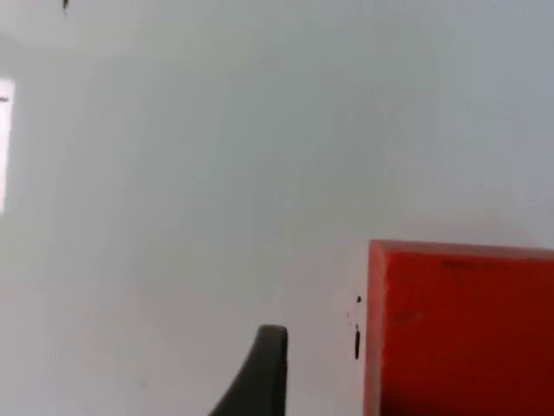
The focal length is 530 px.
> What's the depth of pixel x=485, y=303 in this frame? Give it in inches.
4.2 in.
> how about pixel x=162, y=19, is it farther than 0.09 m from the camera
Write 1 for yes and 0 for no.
1
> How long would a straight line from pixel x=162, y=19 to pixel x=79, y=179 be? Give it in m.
0.058 m.
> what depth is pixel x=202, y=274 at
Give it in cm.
16.7 cm.
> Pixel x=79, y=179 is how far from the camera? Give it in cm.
17.3 cm.
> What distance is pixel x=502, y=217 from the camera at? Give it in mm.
155 mm.
